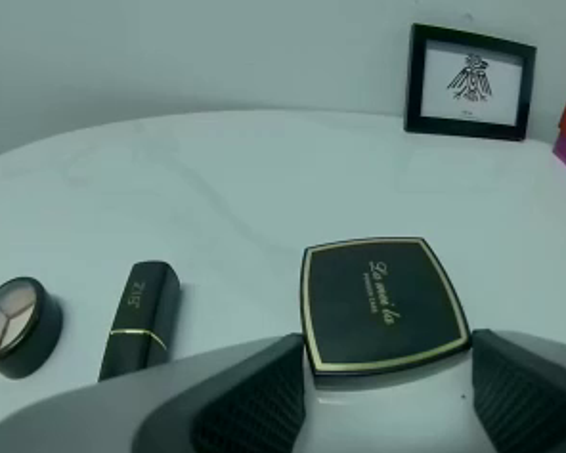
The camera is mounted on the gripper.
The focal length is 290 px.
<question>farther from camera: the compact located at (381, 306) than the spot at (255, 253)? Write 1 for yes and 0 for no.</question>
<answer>0</answer>
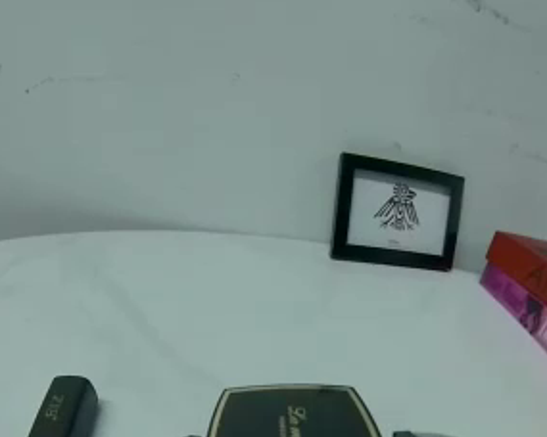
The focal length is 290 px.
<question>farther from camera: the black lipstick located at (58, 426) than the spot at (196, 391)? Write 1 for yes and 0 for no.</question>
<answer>0</answer>
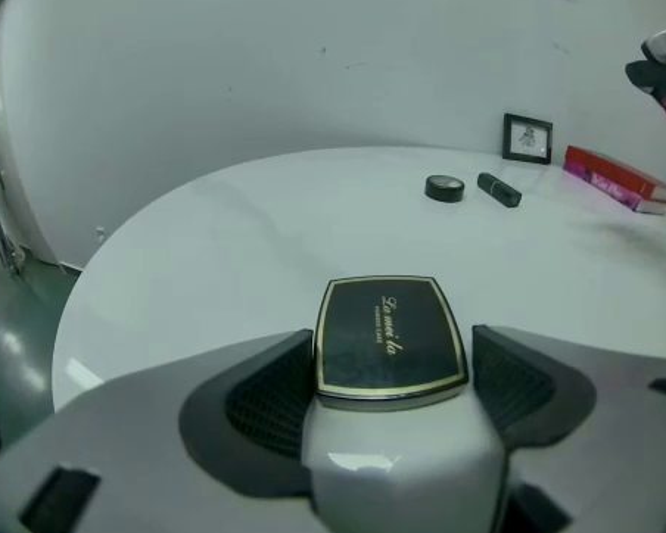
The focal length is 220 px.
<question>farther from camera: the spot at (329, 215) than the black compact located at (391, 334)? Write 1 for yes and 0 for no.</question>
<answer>1</answer>
